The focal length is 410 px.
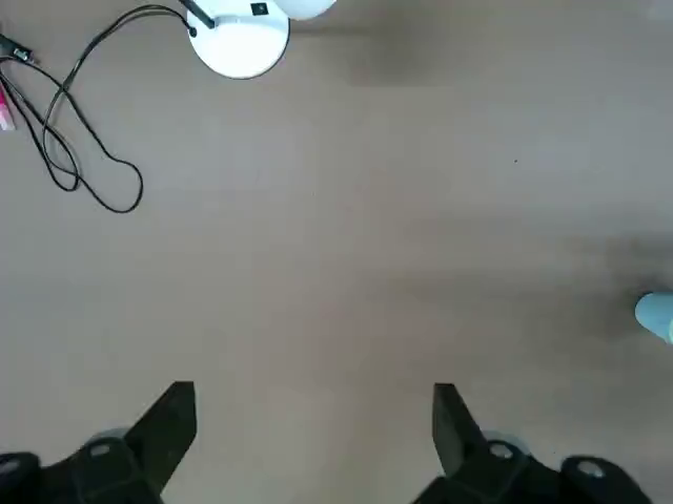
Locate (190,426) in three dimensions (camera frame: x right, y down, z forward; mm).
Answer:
(-51, 58, 140)

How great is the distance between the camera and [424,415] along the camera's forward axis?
0.66 meters

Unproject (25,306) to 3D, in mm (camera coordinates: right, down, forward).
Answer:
(-491, 76, 635)

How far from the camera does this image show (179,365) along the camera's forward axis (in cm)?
65.2

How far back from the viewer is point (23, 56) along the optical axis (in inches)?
22.17

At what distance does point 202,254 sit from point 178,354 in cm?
16.9

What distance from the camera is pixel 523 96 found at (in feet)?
1.89

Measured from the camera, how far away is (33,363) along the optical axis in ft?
2.14

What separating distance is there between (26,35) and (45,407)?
569 millimetres

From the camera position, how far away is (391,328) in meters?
0.64

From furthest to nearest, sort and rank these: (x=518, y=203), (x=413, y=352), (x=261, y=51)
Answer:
(x=413, y=352) > (x=518, y=203) > (x=261, y=51)

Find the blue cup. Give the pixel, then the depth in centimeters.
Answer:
(656,312), 57.3 centimeters

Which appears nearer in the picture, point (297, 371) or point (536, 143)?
point (536, 143)

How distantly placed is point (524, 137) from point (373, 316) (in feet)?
1.13

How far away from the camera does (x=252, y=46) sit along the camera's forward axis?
1.829 feet

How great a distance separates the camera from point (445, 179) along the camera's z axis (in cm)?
59.9

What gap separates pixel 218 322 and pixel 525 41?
609 mm
